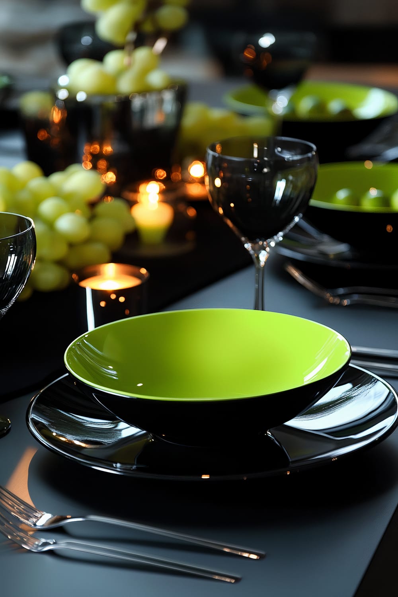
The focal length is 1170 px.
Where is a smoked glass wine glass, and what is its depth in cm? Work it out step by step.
Location: (260, 191)
Edge pixels: (255, 308), (262, 137)
Apparent span = √((262 − 255)² + (308 − 137)²) = 171 px
Actual span ≈ 14.6 cm
Distance = focal length × actual span / apparent span = 1170 × 14.6 / 171 = 99.9 cm
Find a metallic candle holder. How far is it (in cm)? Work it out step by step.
Location: (111, 293)
Edge pixels: (79, 301), (147, 283)
Apparent span = √((147 − 79)² + (301 − 283)²) = 70 px
Actual span ≈ 6.3 cm
Distance = focal length × actual span / apparent span = 1170 × 6.3 / 70 = 105.3 cm
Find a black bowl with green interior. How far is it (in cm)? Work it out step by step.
Location: (207, 371)
Edge pixels: (71, 373), (346, 366)
Apparent span = √((346 − 71)² + (373 − 366)²) = 275 px
Actual span ≈ 20.2 cm
Distance = focal length × actual span / apparent span = 1170 × 20.2 / 275 = 85.9 cm
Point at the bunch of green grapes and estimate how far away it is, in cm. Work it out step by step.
Location: (118, 73)
Edge pixels: (59, 81), (164, 70)
Apparent span = √((164 − 59)² + (81 − 70)²) = 106 px
Actual span ≈ 12.3 cm
Distance = focal length × actual span / apparent span = 1170 × 12.3 / 106 = 135.8 cm
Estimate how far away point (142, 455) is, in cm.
80.4
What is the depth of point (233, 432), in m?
0.79
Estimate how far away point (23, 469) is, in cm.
82.9
